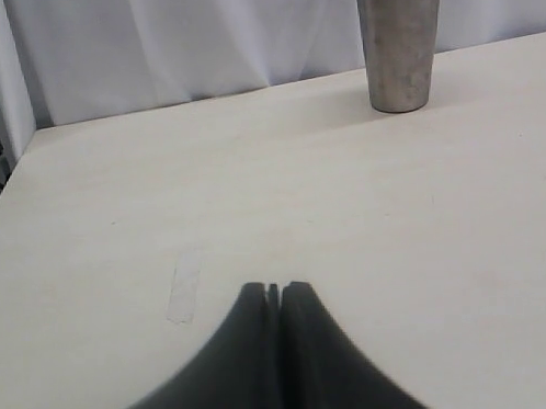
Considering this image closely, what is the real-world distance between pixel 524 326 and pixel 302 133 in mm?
304

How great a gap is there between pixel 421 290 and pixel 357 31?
1.302 feet

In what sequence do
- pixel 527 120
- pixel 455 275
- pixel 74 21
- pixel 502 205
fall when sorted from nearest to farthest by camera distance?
pixel 455 275 → pixel 502 205 → pixel 527 120 → pixel 74 21

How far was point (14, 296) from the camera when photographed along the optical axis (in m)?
0.415

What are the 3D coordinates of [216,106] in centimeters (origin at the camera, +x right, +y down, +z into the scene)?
(-6.7, -11.6, 64.2)

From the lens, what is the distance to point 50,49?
605mm

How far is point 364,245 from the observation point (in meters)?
0.396

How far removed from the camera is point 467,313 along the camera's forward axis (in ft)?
1.082

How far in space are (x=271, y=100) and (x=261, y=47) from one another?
6.4 cm

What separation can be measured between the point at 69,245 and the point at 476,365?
0.330 meters

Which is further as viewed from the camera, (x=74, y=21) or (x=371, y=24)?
(x=74, y=21)

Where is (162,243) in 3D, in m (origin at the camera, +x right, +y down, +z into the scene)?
(-0.089, 0.032, 0.438)

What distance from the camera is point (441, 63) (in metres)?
0.646

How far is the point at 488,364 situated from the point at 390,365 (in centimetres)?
5.3

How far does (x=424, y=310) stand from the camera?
1.105 ft

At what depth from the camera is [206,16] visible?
0.606m

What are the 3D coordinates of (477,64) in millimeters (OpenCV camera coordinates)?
(238, -163, 627)

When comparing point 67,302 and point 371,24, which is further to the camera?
point 371,24

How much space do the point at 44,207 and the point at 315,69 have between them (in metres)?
0.352

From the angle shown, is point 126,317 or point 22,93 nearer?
point 126,317

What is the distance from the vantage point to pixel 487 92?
564mm

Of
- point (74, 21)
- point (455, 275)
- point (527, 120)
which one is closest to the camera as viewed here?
point (455, 275)

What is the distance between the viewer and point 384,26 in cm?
50.3
